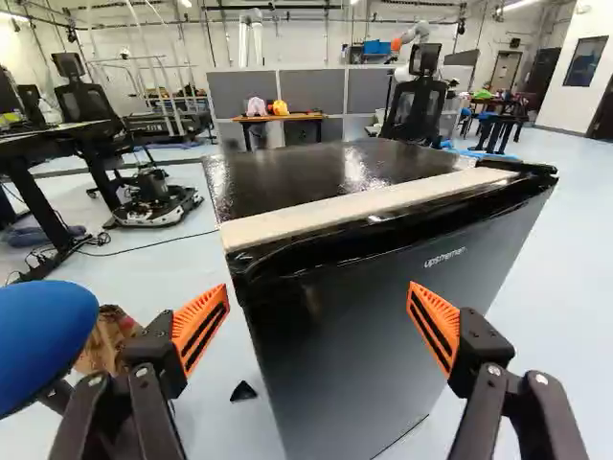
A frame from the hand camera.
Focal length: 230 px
| depth of the point at (x=514, y=241) | 35.6 centimeters. |
| the point at (x=106, y=126) distance from lens | 159.1 centimeters. |
| the point at (x=421, y=321) z distance from camera | 15.8 centimeters. |
| nearest pick (the point at (x=62, y=174), the black fridge @ (x=374, y=307)) | The black fridge @ (x=374, y=307). |
| the point at (x=283, y=173) z-depth | 34.5 centimeters. |
| the point at (x=306, y=97)–the black fridge @ (x=374, y=307) distance | 312.3 centimeters. |
| the point at (x=306, y=97)-the point at (x=210, y=426) closer to camera | The point at (x=210, y=426). |
